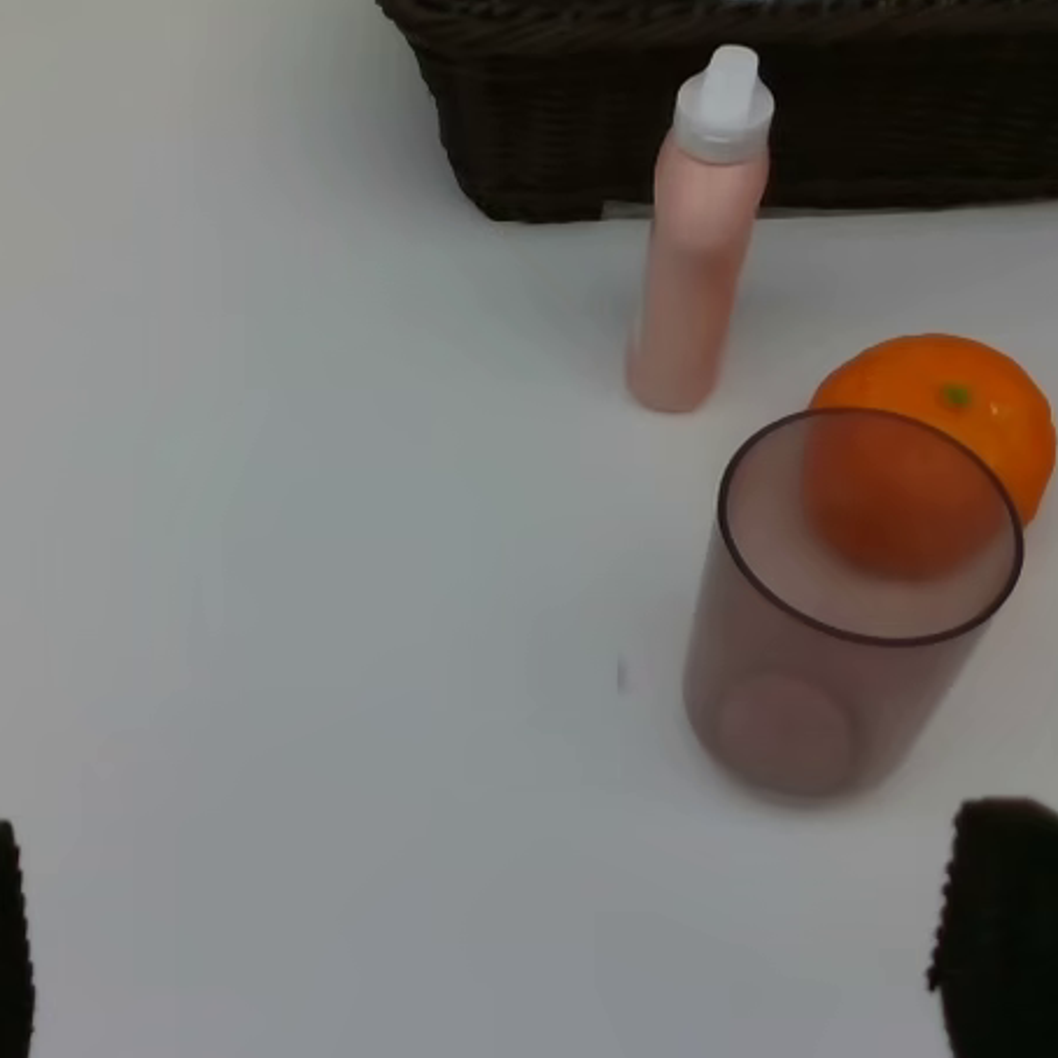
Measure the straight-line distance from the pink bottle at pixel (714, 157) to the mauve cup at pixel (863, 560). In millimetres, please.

About 124 mm.

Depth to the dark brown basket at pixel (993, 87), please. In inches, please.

Depth: 19.0 in.

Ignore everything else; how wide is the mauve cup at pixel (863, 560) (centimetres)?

6.4 cm, roughly.

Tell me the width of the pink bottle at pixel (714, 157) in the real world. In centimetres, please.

About 2.9 cm across.

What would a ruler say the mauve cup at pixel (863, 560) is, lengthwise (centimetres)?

My estimate is 10.5 cm.

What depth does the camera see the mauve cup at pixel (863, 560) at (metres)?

I'd estimate 0.379 m.

